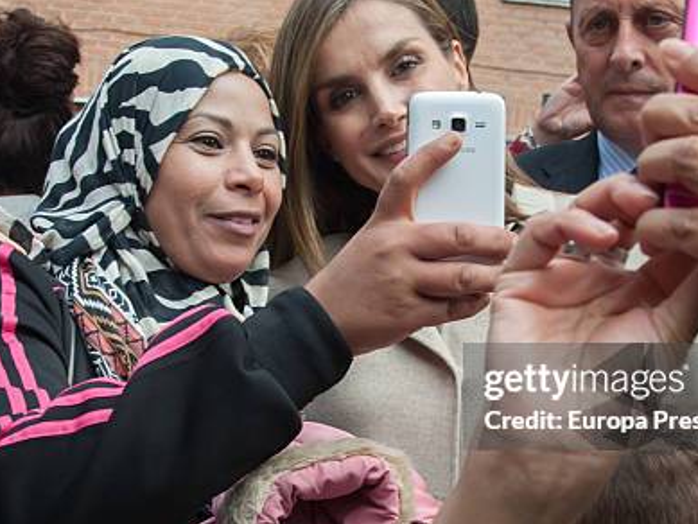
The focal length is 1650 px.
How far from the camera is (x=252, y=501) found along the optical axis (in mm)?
1909

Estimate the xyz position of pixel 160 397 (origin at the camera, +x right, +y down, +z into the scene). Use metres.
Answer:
(-0.21, 0.15, 1.82)

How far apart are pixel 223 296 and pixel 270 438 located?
0.67 meters

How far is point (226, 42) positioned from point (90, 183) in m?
0.40

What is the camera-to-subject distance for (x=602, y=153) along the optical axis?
366 cm

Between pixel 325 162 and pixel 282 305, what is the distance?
0.93 meters

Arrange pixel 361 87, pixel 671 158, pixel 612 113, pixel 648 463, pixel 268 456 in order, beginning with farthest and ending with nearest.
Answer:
pixel 612 113, pixel 361 87, pixel 648 463, pixel 268 456, pixel 671 158

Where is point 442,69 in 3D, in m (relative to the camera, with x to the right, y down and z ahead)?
(0.16, -0.33, 2.85)

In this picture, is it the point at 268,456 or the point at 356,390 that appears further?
the point at 356,390

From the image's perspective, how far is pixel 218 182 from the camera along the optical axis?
2.48 meters

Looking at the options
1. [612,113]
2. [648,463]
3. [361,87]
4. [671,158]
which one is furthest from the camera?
[612,113]

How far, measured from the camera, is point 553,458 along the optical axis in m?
1.44

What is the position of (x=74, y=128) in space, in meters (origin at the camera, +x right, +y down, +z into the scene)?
(-0.44, -0.21, 2.64)

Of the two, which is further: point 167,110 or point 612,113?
point 612,113

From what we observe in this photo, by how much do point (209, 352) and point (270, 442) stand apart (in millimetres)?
120

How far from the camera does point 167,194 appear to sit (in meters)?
2.47

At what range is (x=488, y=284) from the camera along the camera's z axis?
1.80 metres

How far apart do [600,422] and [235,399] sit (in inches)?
19.8

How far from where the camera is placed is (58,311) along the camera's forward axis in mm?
2112

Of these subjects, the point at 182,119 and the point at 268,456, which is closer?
the point at 268,456

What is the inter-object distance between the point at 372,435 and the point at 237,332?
1.95 feet

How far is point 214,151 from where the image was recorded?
2.53 m

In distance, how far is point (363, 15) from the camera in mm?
2820
